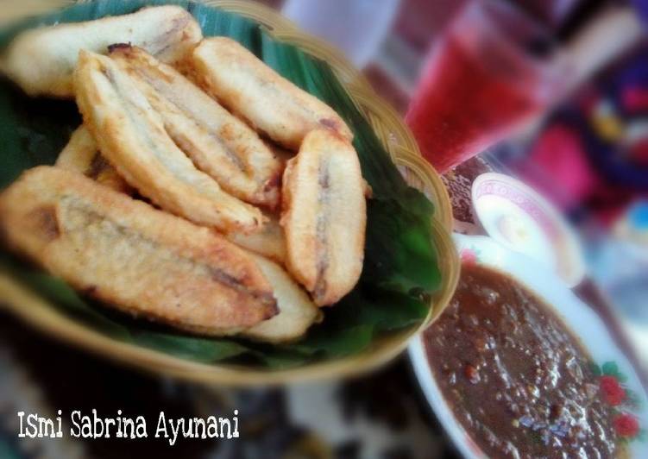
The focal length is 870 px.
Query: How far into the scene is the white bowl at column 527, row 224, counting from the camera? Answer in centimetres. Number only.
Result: 55.1
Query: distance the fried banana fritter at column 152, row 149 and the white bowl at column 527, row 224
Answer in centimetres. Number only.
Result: 24.8
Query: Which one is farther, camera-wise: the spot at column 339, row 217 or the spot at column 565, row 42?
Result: spot at column 339, row 217
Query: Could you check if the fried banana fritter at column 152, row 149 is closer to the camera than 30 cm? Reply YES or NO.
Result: NO.
